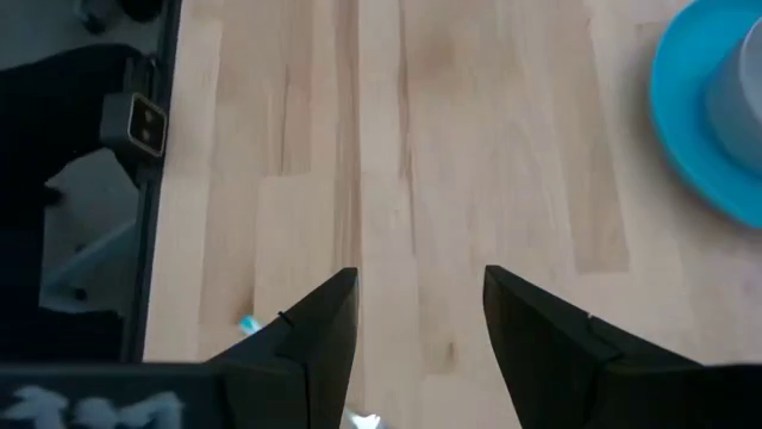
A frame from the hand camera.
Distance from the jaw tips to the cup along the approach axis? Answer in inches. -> 9.0 inches
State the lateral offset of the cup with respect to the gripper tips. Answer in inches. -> Right by 10.7 inches
